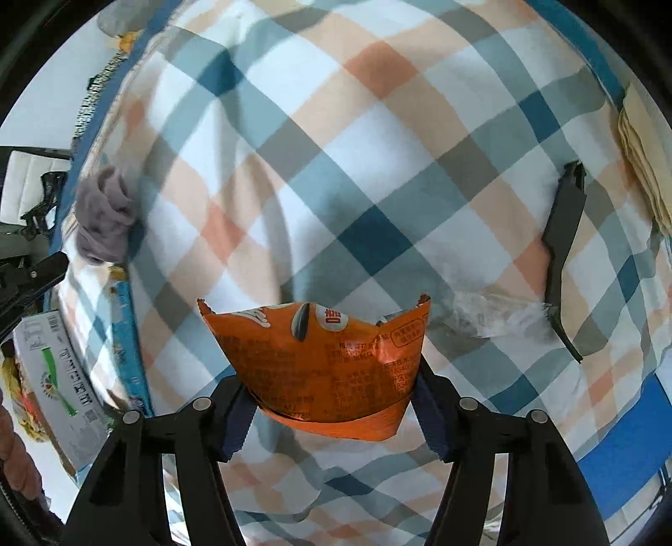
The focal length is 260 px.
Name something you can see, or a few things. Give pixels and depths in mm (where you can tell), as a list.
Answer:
- orange snack bag (327, 361): 83 mm
- black plastic strip (563, 252)
- clear wrapper (492, 315)

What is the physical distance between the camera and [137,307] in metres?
0.181

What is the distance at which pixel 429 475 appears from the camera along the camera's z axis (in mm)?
164

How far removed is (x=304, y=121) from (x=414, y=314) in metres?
0.123

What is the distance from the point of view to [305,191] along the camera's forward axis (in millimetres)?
144

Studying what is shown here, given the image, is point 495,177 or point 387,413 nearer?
point 387,413

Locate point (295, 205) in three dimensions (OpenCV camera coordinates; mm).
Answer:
(-22, -47, 145)

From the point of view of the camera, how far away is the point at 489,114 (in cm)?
11.1

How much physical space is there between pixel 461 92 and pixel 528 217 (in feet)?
0.288

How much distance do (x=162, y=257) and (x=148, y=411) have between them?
16.8 cm

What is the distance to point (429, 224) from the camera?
0.138 m

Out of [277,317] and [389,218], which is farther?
[389,218]

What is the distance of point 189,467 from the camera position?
45 mm

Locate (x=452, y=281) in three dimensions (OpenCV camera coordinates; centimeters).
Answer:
(7.0, -0.2, 14.2)

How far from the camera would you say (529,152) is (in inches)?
4.55

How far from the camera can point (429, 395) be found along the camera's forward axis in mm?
79

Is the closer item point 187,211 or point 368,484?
point 187,211

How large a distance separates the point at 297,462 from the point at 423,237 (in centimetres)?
19.9
